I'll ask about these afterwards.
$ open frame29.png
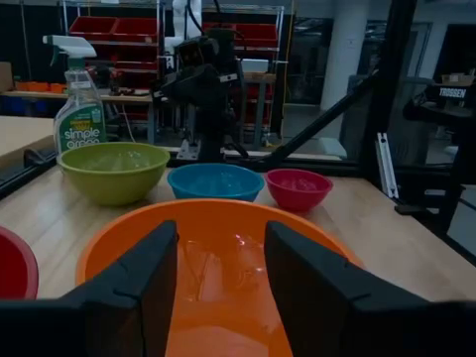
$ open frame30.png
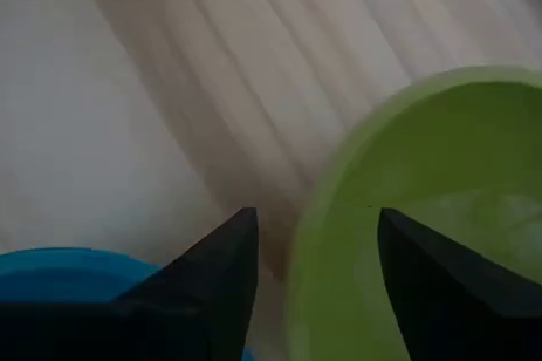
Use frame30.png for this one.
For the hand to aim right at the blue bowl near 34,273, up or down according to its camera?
down
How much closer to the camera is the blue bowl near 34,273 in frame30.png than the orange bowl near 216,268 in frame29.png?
8.9 in
